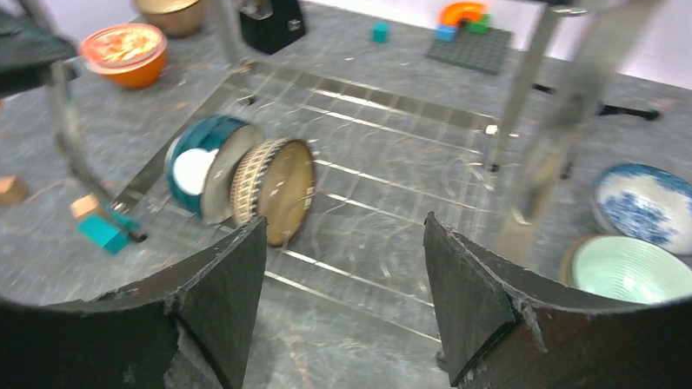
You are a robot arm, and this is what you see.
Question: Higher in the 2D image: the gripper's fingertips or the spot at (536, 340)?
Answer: the gripper's fingertips

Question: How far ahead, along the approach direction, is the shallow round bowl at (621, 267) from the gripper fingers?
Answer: 0.084 m

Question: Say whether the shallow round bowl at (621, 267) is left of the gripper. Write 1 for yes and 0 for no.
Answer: 0

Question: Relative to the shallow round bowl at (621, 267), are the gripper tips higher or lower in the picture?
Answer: higher

